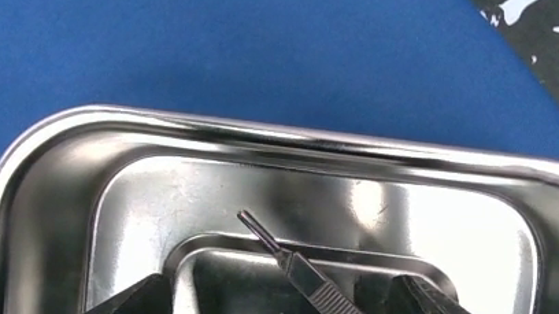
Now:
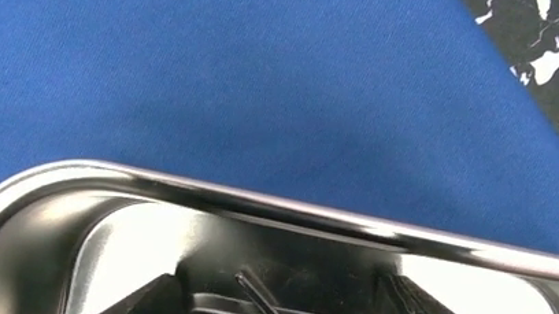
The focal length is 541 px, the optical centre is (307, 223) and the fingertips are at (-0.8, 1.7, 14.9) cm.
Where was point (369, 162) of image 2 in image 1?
[358, 105]
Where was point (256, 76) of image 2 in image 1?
[250, 36]
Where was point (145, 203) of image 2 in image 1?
[155, 149]
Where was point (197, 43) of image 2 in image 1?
[196, 12]
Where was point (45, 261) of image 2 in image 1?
[69, 211]
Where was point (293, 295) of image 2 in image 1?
[292, 226]
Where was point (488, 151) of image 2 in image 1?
[465, 87]
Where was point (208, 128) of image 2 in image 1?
[210, 87]
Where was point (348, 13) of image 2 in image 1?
out of view
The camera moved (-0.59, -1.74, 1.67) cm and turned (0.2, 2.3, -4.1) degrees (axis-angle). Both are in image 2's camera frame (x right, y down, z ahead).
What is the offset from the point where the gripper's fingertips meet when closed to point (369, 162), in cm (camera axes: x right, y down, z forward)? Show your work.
Match in image 1: (358, 105)
Lens distortion: small
Without the rotation = (358, 105) rotated by (-0.2, -2.3, 4.1) degrees = (344, 111)
Shift in y = 111 - 162 = -51 px
Pixels from centre = 111 - 223 = -112 px
Depth = (focal length * move down - pixels from centre * move ahead) / shift = (541 * (-1.74) - (-112) * 1.67) / (-51) = (-941.34 - (-187.04)) / (-51) = -754.3 / (-51) = 14.8 cm
Right of the camera = (x - centre x) * depth / focal length = (369 - 307) * 14.8 / 541 = 1.7 cm
Down from the camera = (y - centre y) * depth / focal length = (162 - 223) * 14.8 / 541 = -1.7 cm
Offset = (right, down, depth) - fingertips = (1.7, -1.7, 14.8) - (-0.8, 1.7, 14.9) = (2.5, -3.4, -0.1) cm
Between the fingers? no
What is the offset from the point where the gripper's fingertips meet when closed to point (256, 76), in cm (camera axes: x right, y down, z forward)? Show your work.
Match in image 1: (250, 36)
Lens distortion: small
Without the rotation = (250, 36) rotated by (-0.2, -2.3, 4.1) degrees = (242, 33)
Shift in y = 33 - 76 = -43 px
Pixels from centre = 33 - 223 = -190 px
Depth = (focal length * move down - pixels from centre * move ahead) / shift = (541 * (-1.74) - (-190) * 1.67) / (-43) = (-941.34 - (-317.3)) / (-43) = -624.04 / (-43) = 14.5 cm
Right of the camera = (x - centre x) * depth / focal length = (256 - 307) * 14.5 / 541 = -1.4 cm
Down from the camera = (y - centre y) * depth / focal length = (76 - 223) * 14.5 / 541 = -3.9 cm
Offset = (right, down, depth) - fingertips = (-1.4, -3.9, 14.5) - (-0.8, 1.7, 14.9) = (-0.6, -5.6, -0.4) cm
Between the fingers? no
